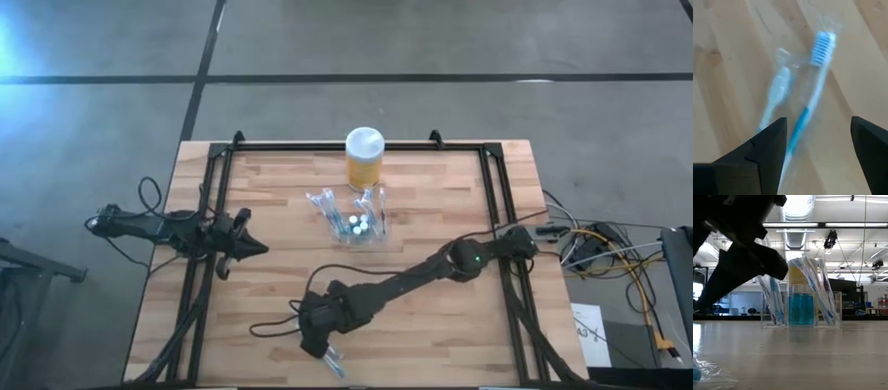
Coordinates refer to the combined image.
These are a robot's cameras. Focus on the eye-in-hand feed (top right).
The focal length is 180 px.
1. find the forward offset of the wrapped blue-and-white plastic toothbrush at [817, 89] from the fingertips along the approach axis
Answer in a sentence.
The approach-axis offset between the TCP and the wrapped blue-and-white plastic toothbrush at [817, 89] is 4 cm.
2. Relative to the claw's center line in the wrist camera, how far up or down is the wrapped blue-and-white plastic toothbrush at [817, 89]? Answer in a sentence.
In the gripper frame, the vertical correction needed to align with the wrapped blue-and-white plastic toothbrush at [817, 89] is 1 cm up.
